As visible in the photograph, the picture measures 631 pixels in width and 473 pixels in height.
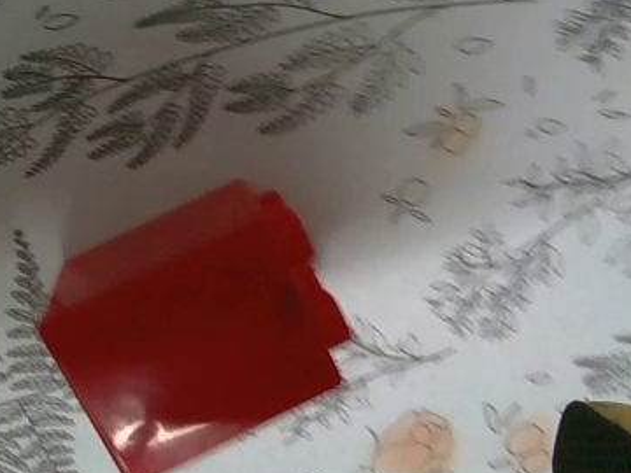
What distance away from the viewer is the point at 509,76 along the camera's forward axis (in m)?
0.14

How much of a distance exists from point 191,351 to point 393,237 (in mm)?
54

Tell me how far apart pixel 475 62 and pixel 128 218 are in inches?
2.90

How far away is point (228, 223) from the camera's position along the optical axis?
10.7 centimetres

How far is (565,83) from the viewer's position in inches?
5.54

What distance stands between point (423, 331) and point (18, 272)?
0.272ft

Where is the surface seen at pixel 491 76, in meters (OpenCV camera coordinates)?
(0.034, -0.032, 0.137)

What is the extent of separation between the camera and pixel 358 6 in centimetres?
12.7

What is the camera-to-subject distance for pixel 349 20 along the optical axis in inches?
5.01

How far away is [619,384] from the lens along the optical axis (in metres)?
0.16

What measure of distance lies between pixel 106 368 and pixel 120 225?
3.5 centimetres

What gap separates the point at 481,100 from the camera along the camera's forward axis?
0.14 meters

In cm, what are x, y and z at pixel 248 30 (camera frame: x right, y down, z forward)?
(-1.2, -3.8, 12.3)

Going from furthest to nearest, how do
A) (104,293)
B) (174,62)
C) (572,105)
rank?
(572,105)
(174,62)
(104,293)

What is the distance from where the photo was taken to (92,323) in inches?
3.91

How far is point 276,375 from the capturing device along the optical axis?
4.24 inches

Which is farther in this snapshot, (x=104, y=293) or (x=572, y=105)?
(x=572, y=105)

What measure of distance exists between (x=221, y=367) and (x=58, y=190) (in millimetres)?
47

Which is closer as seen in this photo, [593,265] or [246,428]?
[246,428]

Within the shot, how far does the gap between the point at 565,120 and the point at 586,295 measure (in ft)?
0.13

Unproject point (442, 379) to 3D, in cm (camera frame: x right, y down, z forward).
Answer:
(2.7, 3.0, 15.2)

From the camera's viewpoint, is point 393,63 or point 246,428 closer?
point 246,428

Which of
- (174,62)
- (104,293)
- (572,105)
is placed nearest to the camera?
(104,293)
